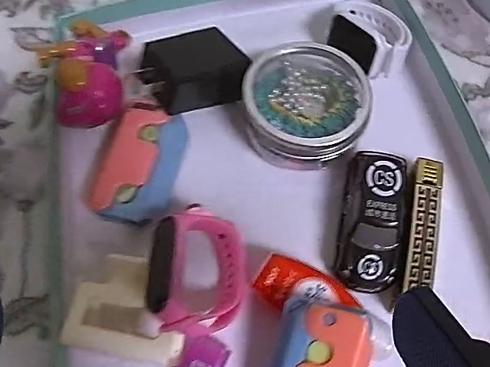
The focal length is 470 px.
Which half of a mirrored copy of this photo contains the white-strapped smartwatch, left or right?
Left
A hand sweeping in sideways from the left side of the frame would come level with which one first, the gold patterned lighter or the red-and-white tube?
The red-and-white tube
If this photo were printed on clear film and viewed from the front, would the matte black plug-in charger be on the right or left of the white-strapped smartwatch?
Left
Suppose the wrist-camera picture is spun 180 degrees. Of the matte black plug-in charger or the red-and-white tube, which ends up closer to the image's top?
The red-and-white tube
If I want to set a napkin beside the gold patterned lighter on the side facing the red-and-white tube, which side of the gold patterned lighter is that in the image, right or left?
Left
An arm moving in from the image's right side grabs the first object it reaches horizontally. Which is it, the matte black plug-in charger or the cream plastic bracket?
The matte black plug-in charger
